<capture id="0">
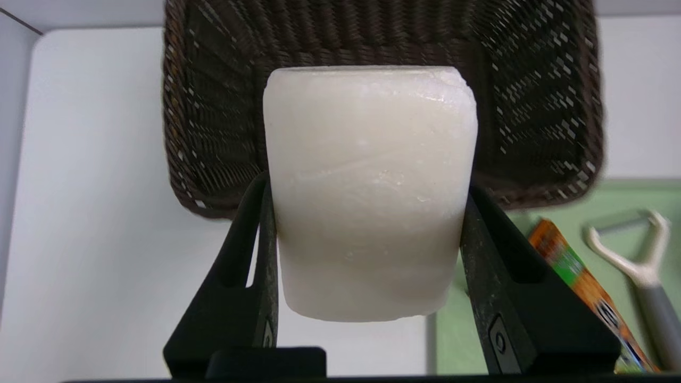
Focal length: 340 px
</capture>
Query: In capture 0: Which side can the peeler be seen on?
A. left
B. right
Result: B. right
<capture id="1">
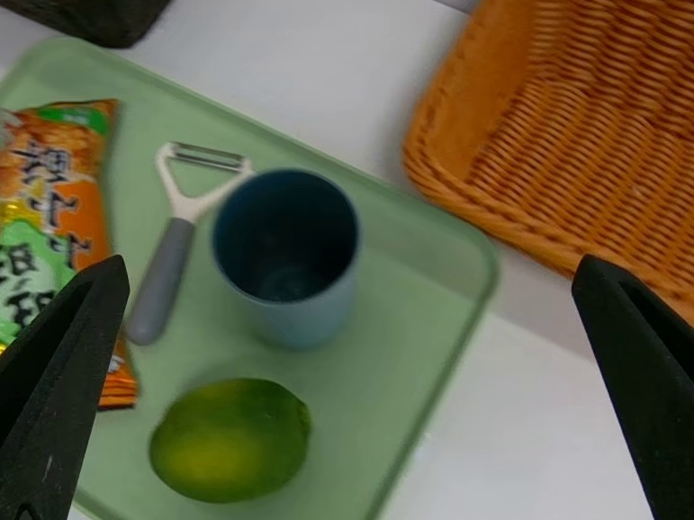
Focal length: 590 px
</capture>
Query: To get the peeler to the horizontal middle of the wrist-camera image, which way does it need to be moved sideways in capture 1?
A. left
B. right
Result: B. right
